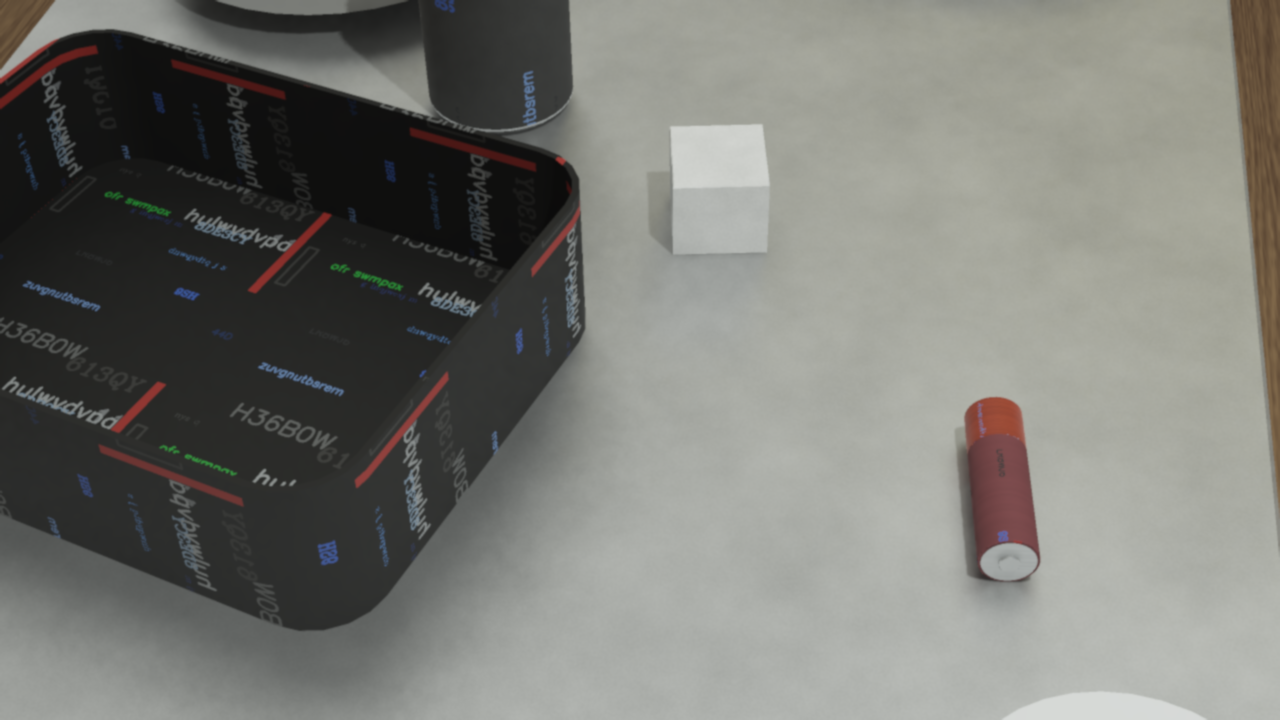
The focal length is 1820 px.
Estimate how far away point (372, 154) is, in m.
0.736
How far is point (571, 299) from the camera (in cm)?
69.4
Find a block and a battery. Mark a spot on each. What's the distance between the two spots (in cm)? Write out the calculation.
Block: pixel (719, 189), depth ≈ 73.0 cm
Battery: pixel (1001, 490), depth ≈ 62.4 cm
Gap across the image ≈ 14.6 cm
Depth gap = 73.0 - 62.4 = 10.6 cm
Straight-line distance = √(gap across the image² + depth gap²) = √(14.6² + 10.6²) = 18.0 cm
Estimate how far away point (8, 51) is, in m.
2.087
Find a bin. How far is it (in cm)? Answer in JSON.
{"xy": [263, 319], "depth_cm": 72.2}
